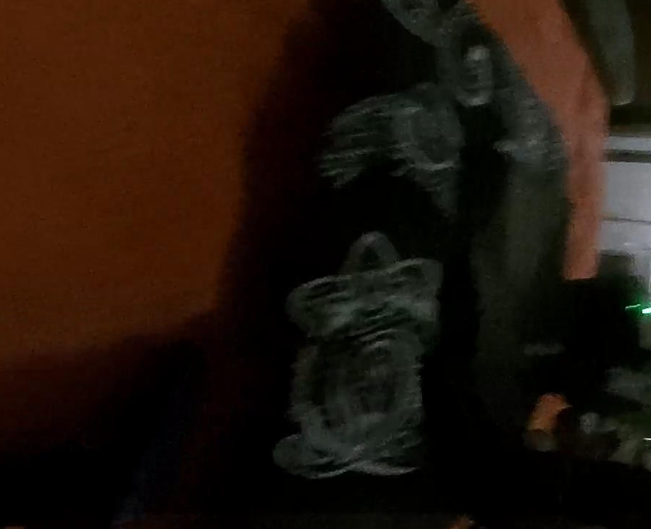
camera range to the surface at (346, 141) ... 12 cm.
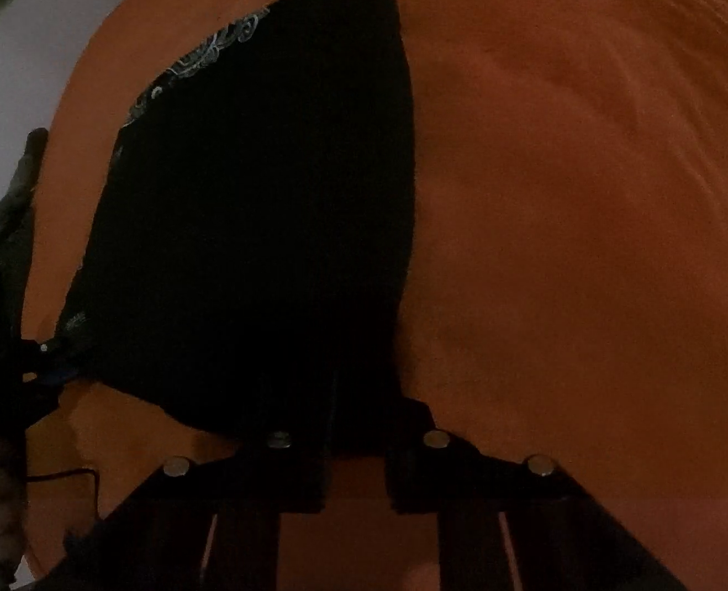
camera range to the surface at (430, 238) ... 14 cm.
